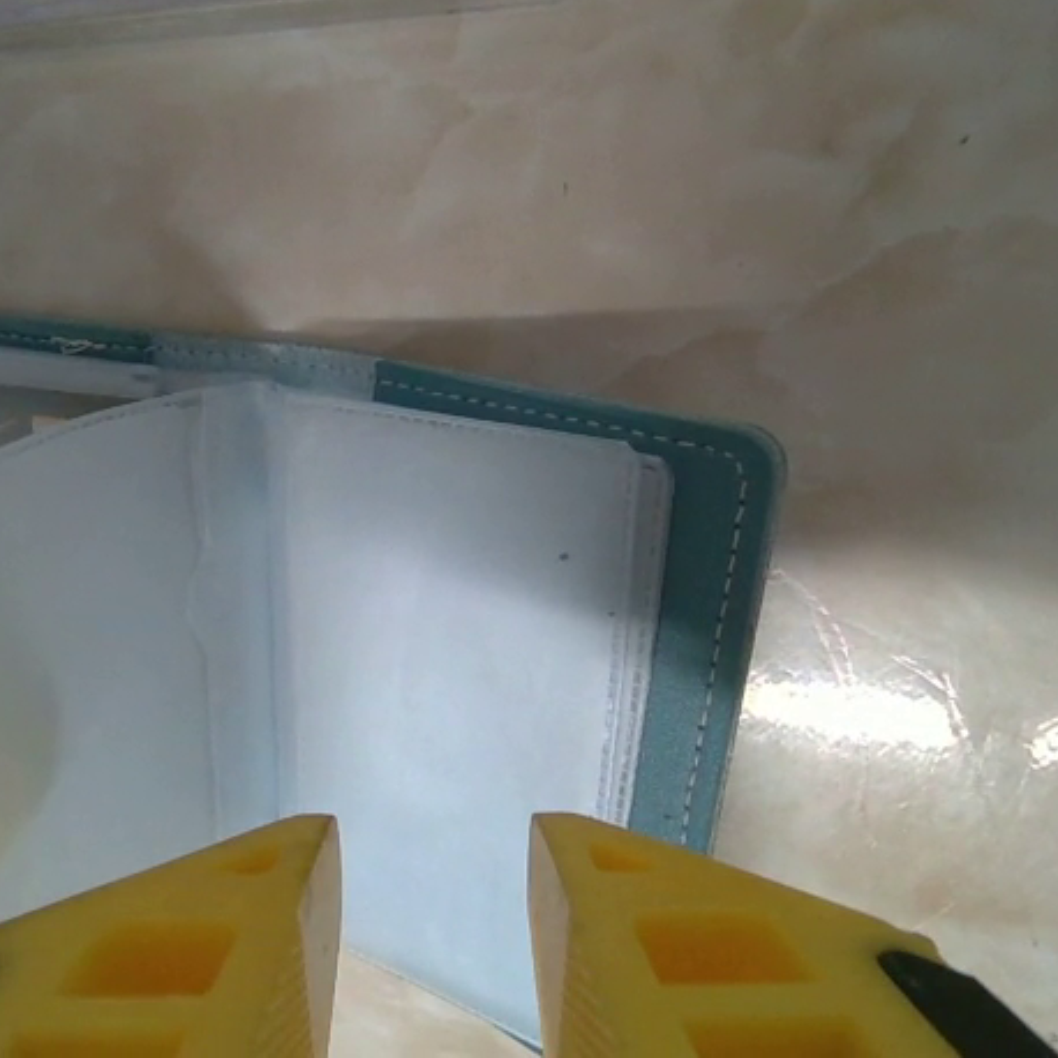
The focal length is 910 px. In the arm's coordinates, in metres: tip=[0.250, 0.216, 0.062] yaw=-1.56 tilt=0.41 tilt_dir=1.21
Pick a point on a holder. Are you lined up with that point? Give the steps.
Holder: pixel (708, 645)
Where the gripper would land: (556, 659)
Gap right in the picture ~ 0.022 m
Gap up in the picture ~ 0.005 m
Picture right, in the arm's axes = (cos(yaw), sin(yaw)) = (cos(-1.56), sin(-1.56)) = (0.011, -1.000)
Picture up, in the arm's axes = (-sin(yaw), cos(yaw)) = (1.000, 0.011)
Move = gap right * picture right + gap up * picture up = 0.022 * (0.011, -1.000) + 0.005 * (1.000, 0.011) = (0.005, -0.022) m
New position = tip + move = (0.250, 0.216) + (0.005, -0.022) = (0.255, 0.194) m
Length of the move = sqrt(0.005**2 + (-0.022)**2) = 0.023 m
Lined up (within 0.02 m)? 0.023 >= 0.02, so no
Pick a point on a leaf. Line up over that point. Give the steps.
Leaf: pixel (86, 668)
Where the gripper would land: (556, 659)
Gap right in the picture ~ -0.051 m
Gap up in the picture ~ 0.008 m
Picture right, in the arm's axes = (cos(yaw), sin(yaw)) = (cos(-1.56), sin(-1.56)) = (0.011, -1.000)
Picture up, in the arm's axes = (-sin(yaw), cos(yaw)) = (1.000, 0.011)
Move = gap right * picture right + gap up * picture up = -0.051 * (0.011, -1.000) + 0.008 * (1.000, 0.011) = (0.007, 0.051) m
New position = tip + move = (0.250, 0.216) + (0.007, 0.051) = (0.257, 0.267) m
Length of the move = sqrt(0.007**2 + 0.051**2) = 0.051 m
Lined up already (within 0.02 m)? 0.051 >= 0.02, so no
